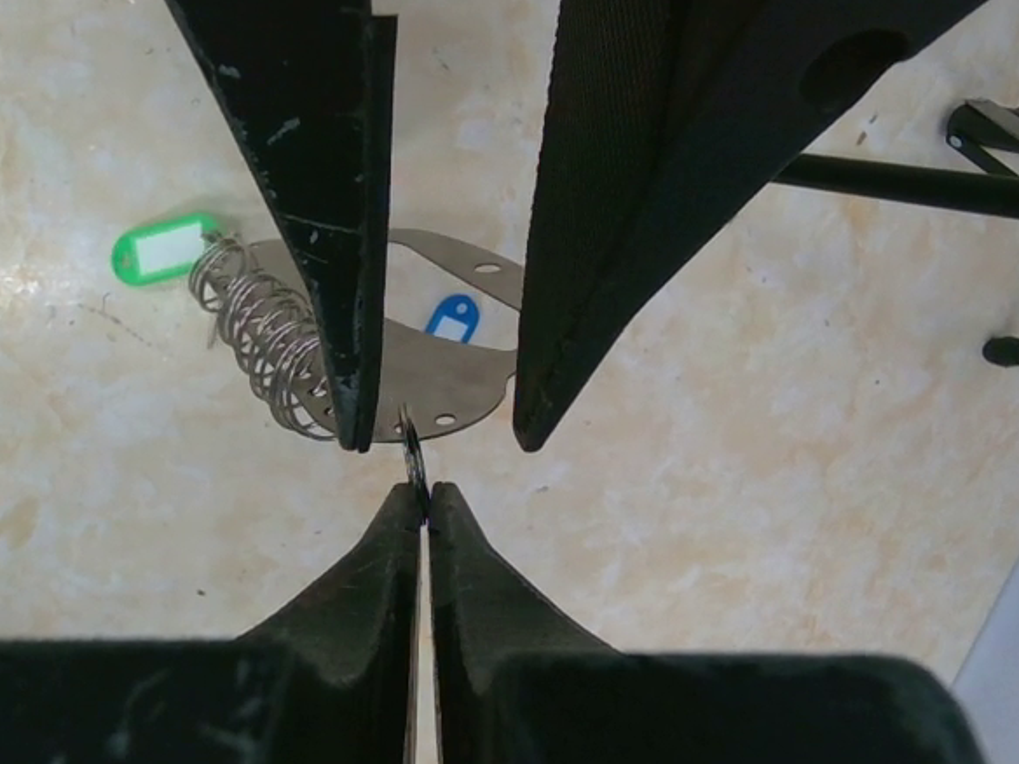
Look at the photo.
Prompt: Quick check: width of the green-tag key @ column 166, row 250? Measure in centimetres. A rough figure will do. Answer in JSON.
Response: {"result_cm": 2}

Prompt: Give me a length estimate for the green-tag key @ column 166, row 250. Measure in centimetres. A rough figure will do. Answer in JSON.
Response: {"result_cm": 4}

